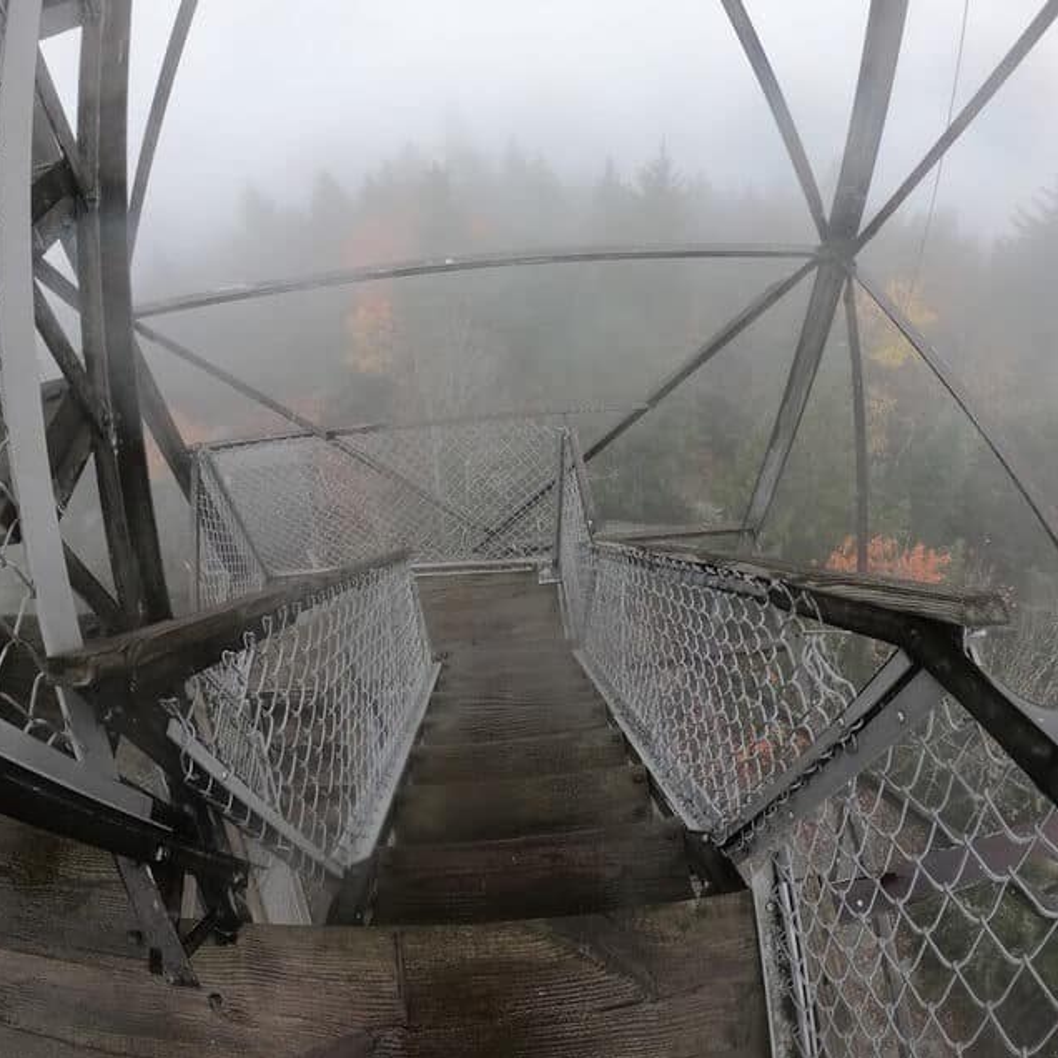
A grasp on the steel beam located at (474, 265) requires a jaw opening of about 0.07 m.
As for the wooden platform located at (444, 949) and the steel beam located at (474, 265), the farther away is the steel beam.
